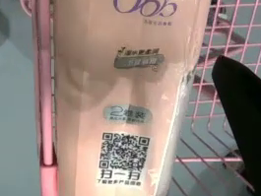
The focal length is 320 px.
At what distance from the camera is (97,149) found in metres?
0.191

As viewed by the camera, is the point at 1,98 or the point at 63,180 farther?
the point at 1,98

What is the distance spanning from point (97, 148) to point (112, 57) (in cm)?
5.8

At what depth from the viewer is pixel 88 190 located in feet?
0.673

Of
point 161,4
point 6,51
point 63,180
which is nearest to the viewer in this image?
point 161,4

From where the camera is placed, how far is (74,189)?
0.686 ft

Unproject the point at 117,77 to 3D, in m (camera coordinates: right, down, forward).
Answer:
(-0.007, -0.010, 0.166)

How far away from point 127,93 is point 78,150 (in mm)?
50

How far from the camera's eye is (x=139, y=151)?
0.193 meters

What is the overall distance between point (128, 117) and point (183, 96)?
0.031 meters

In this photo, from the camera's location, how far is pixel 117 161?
0.196 metres

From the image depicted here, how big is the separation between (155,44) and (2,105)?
2.816 feet

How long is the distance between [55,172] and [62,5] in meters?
0.121

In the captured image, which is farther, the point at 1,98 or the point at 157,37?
the point at 1,98

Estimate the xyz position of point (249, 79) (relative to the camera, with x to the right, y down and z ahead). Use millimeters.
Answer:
(39, -7, 120)

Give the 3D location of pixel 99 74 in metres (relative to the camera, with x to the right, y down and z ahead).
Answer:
(-0.016, -0.012, 0.167)

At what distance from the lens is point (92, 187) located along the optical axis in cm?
20.3

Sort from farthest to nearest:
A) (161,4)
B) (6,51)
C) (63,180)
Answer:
(6,51) → (63,180) → (161,4)

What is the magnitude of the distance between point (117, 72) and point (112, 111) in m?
0.024

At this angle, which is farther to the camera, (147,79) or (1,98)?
(1,98)

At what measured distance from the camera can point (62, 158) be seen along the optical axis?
0.676 feet

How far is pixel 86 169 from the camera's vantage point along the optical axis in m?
0.198

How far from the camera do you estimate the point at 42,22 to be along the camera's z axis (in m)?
0.172
